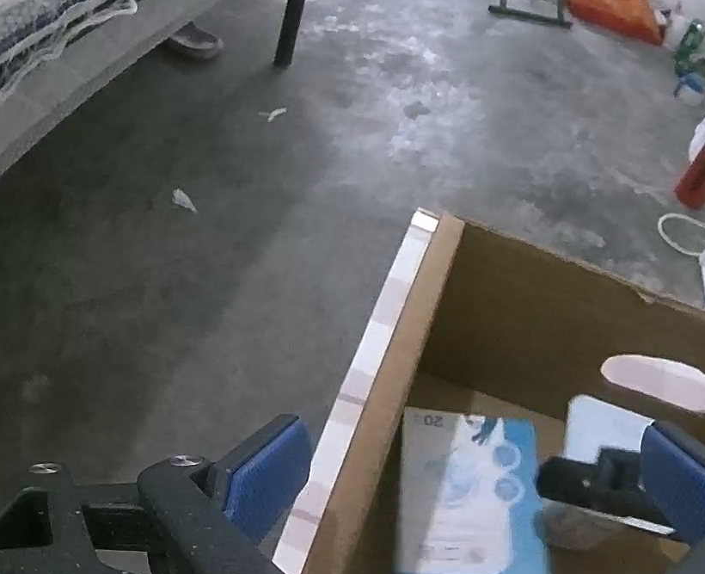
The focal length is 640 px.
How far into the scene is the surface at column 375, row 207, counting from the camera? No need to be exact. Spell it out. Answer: three feet
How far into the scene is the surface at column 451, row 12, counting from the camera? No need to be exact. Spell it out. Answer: five feet
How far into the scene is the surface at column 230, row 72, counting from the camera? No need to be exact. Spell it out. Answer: four feet
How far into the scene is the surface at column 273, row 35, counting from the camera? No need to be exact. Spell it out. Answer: four feet
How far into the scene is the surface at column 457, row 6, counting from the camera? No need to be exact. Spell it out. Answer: six feet
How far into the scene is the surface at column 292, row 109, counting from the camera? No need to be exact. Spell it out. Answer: four feet
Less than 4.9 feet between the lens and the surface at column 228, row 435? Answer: yes
